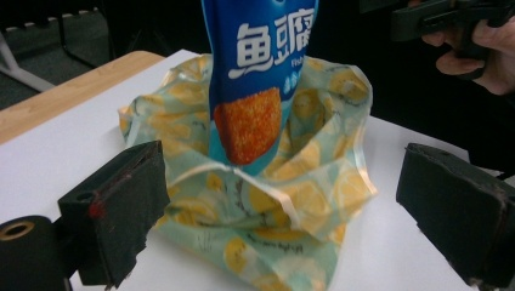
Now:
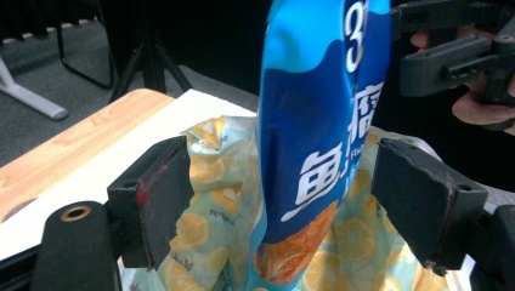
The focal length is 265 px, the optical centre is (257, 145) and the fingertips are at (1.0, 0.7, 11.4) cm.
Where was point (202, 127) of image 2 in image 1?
[188, 66]
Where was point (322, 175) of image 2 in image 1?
[255, 48]
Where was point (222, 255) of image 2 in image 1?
[200, 145]
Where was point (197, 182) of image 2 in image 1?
[183, 103]
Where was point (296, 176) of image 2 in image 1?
[235, 37]
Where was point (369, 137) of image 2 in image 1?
[314, 64]
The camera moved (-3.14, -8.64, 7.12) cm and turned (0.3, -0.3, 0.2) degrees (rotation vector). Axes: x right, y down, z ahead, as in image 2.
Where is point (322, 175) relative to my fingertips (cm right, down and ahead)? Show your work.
Same point in image 1: (255, 48)
Lens distortion: small
Corrected for the turn = (255, 48) rotated by (-0.3, 0.3, -0.2) degrees = (256, 50)
Shift in y = 50 - 175 = -125 px
Pixels from centre = 50 - 145 = -95 px
Depth = (focal length * move down - pixels from centre * move ahead) / shift = (265 * (-8.64) - (-95) * 7.12) / (-125) = (-2289.6 - (-676.4)) / (-125) = -1613.2 / (-125) = 12.9 cm
Right of the camera = (x - centre x) * depth / focal length = (322 - 257) * 12.9 / 265 = 3.2 cm
Down from the camera = (y - centre y) * depth / focal length = (175 - 145) * 12.9 / 265 = 1.5 cm
From the fingertips = (right, down, depth) - fingertips = (3.2, 1.5, 12.9) - (1.0, 0.7, 11.4) = (2.2, 0.8, 1.5) cm
Would closing now pinch that exact spot? maybe
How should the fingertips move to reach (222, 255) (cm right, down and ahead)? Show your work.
Same point in image 1: (200, 145)
Lens distortion: small
Corrected for the turn = (200, 145) rotated by (-0.3, 0.3, -0.2) degrees = (201, 147)
Shift in y = 147 - 255 = -108 px
Pixels from centre = 147 - 145 = 2 px
Depth = (focal length * move down - pixels from centre * move ahead) / shift = (265 * (-8.64) - 2 * 7.12) / (-108) = (-2289.6 - 14.24) / (-108) = -2303.84 / (-108) = 21.3 cm
Right of the camera = (x - centre x) * depth / focal length = (222 - 257) * 21.3 / 265 = -2.8 cm
Down from the camera = (y - centre y) * depth / focal length = (255 - 145) * 21.3 / 265 = 8.8 cm
From the fingertips = (right, down, depth) - fingertips = (-2.8, 8.8, 21.3) - (1.0, 0.7, 11.4) = (-3.8, 8.1, 9.9) cm
Would closing now pinch that exact spot? no
